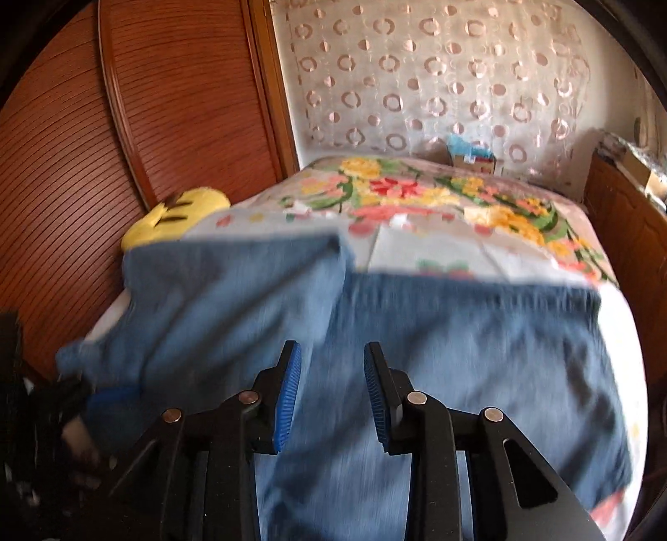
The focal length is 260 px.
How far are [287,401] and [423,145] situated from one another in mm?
2043

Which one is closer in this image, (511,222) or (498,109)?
(511,222)

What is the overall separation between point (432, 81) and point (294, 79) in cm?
109.4

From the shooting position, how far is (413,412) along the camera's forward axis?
0.07 metres

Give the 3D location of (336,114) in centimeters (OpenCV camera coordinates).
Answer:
(2.5, -125.9, 185.7)

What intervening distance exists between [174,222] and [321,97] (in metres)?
1.80

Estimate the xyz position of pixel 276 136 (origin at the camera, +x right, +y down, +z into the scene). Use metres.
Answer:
(-0.283, -0.681, 1.190)

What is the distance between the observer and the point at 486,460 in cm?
4.8

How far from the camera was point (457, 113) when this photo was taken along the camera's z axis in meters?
1.47

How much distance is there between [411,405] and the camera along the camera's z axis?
71mm

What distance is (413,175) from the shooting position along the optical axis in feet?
3.58

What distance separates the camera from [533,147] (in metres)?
1.30

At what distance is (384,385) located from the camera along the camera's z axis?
8.2 cm

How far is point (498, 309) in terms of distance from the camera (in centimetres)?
16.3

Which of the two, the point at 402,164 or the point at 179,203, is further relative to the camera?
the point at 402,164

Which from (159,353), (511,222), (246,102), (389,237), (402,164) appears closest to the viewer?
(159,353)

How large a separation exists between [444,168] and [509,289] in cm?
118.0

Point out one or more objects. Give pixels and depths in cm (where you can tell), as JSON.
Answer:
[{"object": "flowered bed sheet", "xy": [418, 195], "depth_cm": 94.0}, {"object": "pants", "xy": [418, 354]}, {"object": "wooden slatted panel", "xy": [125, 145]}]
